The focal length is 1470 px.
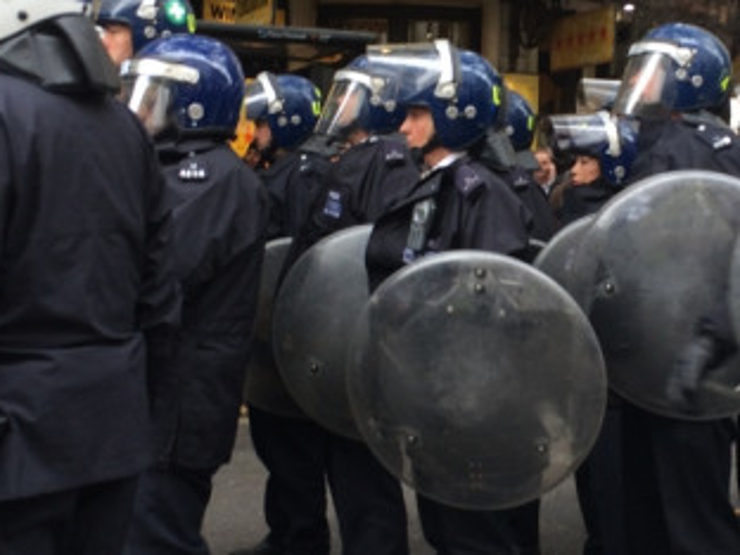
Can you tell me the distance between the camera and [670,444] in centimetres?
436

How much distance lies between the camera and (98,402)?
2918 millimetres

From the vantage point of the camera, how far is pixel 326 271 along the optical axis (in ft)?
16.0

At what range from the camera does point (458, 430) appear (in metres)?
4.07

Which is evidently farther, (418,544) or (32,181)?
(418,544)

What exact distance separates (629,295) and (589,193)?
261 centimetres

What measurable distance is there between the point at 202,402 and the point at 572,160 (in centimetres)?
353

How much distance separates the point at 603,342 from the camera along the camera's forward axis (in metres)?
4.33

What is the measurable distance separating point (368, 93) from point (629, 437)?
1619 millimetres

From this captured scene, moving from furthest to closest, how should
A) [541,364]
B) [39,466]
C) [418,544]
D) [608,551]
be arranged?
[418,544], [608,551], [541,364], [39,466]

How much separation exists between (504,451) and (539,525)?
3.17 m

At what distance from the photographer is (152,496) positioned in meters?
4.12

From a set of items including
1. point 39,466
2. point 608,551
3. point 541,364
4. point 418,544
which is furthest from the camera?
point 418,544

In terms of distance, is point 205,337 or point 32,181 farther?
point 205,337

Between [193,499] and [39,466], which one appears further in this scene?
[193,499]

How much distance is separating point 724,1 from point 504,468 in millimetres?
5256

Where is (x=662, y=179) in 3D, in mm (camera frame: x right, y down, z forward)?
(849, -286, 4190)

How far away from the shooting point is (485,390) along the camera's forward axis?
4.04 m

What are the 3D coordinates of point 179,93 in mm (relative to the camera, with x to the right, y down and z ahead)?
(-554, -540, 4380)

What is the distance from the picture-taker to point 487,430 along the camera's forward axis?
4061 mm

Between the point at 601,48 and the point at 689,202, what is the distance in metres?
11.8

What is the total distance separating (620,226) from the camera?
4223mm

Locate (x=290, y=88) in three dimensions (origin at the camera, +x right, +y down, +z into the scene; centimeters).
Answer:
(-38, -91, 713)
